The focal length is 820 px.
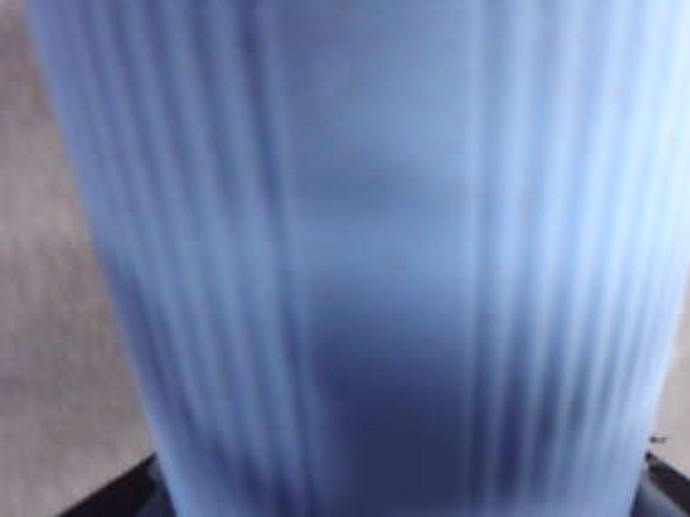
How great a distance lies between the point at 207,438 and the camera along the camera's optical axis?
81 millimetres

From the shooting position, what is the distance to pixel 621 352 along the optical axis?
0.076 metres

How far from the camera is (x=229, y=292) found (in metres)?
0.069

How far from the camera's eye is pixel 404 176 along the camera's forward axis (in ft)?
0.201

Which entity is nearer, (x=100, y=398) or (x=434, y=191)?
(x=434, y=191)

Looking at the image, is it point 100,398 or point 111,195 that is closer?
point 111,195

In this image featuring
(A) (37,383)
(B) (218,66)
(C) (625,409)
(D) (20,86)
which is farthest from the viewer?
(A) (37,383)

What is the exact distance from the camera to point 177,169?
0.065m

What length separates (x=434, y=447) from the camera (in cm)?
7.4

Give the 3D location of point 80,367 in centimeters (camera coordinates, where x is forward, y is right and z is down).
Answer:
(21.1, -6.6, 2.8)

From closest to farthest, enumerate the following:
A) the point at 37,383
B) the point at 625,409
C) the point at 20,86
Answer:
the point at 625,409
the point at 20,86
the point at 37,383

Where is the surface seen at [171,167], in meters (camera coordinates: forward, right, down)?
(0.065, -0.013, -0.007)

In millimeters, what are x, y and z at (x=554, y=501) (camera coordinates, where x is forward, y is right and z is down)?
(82, 22, 25)

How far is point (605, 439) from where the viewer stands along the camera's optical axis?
0.082 metres

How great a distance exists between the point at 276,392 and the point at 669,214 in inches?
1.51

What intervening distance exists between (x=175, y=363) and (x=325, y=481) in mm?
18

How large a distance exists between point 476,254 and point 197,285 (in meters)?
0.024

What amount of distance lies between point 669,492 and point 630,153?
61 mm

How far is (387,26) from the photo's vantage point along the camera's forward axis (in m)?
0.056

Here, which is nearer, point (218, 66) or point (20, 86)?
point (218, 66)

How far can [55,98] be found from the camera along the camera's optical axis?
7.4cm
